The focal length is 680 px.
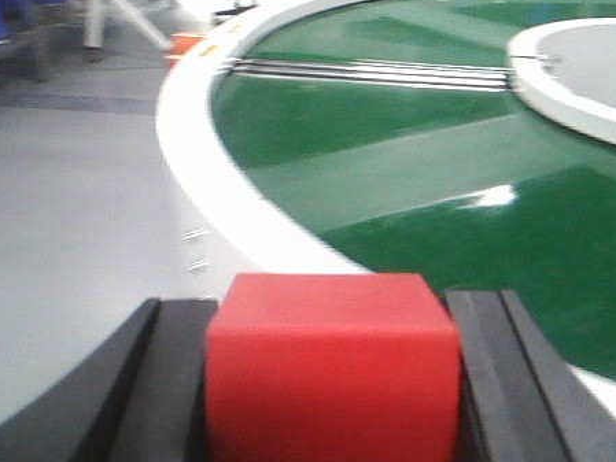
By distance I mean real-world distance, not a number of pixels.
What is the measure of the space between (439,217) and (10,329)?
4.846 feet

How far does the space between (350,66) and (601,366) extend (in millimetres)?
792

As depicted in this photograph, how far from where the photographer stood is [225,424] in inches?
3.88

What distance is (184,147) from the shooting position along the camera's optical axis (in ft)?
2.730

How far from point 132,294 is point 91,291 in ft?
0.392

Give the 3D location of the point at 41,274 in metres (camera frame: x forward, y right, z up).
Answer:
(2.079, -0.792, -0.128)

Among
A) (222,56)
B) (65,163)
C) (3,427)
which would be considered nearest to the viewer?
(3,427)

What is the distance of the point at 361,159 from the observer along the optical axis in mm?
877

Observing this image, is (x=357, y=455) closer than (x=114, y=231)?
Yes

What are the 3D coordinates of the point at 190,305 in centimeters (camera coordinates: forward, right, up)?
(11.8, -2.0, -1.3)

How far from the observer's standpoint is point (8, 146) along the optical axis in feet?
9.504

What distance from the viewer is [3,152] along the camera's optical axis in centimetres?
284.1

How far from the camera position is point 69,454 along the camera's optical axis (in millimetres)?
81

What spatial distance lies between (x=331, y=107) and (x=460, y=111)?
0.198 m

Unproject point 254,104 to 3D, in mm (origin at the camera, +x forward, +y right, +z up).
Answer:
(1050, -84, 197)

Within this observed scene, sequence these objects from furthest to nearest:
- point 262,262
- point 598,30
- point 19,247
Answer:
point 19,247 → point 598,30 → point 262,262

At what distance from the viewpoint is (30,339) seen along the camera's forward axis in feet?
5.985

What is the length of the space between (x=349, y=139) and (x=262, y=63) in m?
0.361

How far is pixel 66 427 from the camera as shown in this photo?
0.286ft

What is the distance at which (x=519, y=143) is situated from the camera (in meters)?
0.914

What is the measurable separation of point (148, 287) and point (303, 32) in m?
0.955

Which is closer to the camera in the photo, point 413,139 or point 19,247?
point 413,139

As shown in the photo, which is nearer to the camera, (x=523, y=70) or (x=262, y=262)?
(x=262, y=262)
